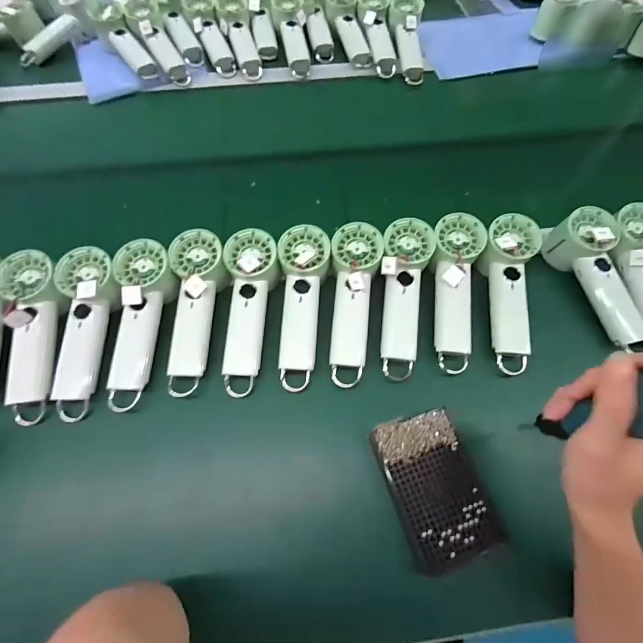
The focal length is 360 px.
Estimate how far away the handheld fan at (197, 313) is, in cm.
43.1
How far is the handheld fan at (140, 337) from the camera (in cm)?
43.0
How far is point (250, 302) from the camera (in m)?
0.422
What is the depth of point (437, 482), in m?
0.357
